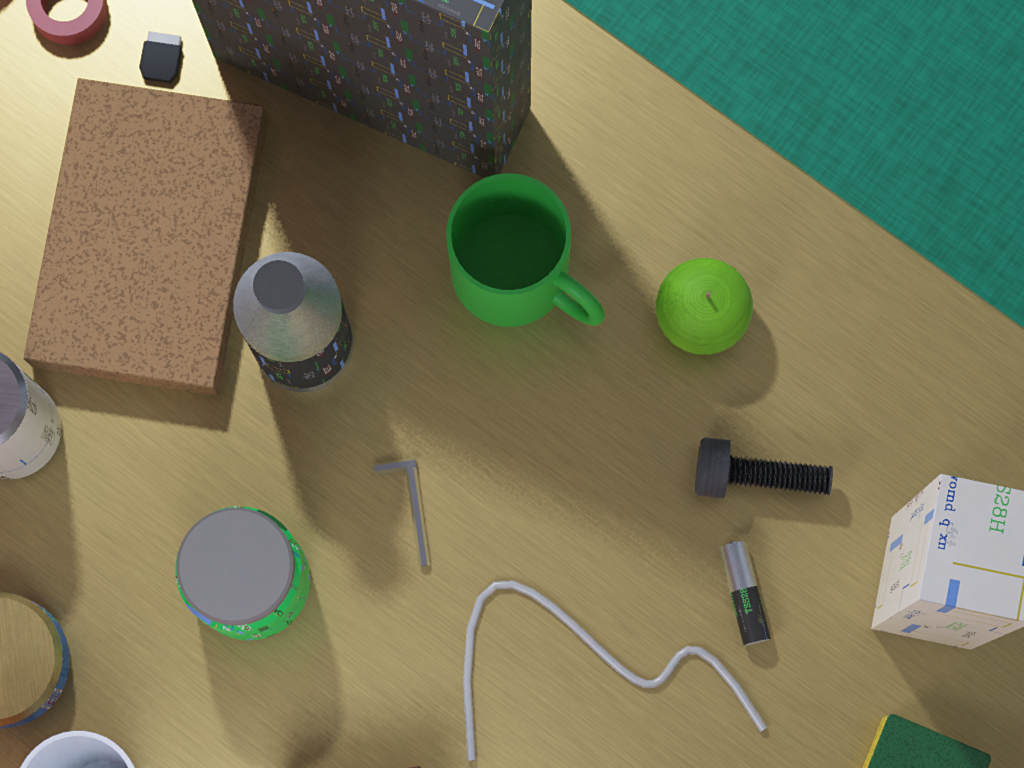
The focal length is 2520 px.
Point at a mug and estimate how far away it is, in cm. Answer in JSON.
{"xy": [514, 253], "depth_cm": 166.4}
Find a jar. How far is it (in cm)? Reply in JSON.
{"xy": [242, 573], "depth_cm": 153.6}
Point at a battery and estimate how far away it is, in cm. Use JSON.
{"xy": [744, 592], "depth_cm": 160.8}
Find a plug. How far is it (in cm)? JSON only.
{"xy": [161, 57], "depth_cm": 168.4}
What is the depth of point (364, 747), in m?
1.61
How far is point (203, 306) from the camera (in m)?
1.63
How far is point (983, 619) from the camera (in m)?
1.45
